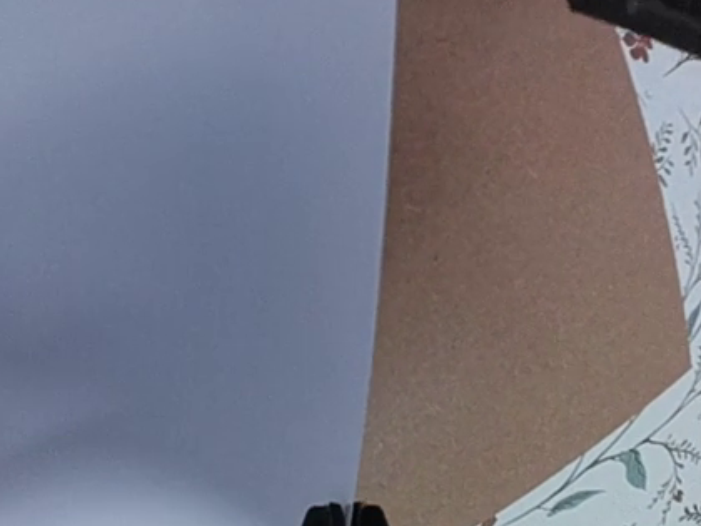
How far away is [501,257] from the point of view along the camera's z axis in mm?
182

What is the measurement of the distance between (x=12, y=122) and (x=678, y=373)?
0.264 meters

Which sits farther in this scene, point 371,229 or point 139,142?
point 371,229

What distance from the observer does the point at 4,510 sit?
0.398 ft

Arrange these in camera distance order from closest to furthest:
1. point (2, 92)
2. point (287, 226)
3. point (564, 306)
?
point (2, 92) < point (287, 226) < point (564, 306)

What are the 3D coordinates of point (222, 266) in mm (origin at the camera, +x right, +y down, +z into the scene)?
(-34, 1, 147)

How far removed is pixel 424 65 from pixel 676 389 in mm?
180

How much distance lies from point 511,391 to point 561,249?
0.173ft

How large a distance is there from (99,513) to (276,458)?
0.170 feet

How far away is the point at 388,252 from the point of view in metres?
0.166

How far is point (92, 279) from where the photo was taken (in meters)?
0.132

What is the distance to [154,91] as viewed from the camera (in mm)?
138

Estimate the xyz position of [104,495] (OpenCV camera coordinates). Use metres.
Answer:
(-0.064, 0.062, 0.132)

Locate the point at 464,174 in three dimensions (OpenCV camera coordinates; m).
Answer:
(0.036, -0.028, 0.176)

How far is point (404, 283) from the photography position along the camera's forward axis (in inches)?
6.64

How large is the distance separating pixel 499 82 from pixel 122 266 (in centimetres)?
13.2

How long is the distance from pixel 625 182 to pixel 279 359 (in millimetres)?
149

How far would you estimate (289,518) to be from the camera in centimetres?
15.3

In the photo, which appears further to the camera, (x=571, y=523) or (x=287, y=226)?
(x=571, y=523)

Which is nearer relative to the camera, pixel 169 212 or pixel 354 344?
pixel 169 212

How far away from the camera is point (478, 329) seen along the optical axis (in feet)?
0.589

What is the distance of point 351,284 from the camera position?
6.37 inches

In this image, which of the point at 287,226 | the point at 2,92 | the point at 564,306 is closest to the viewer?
the point at 2,92
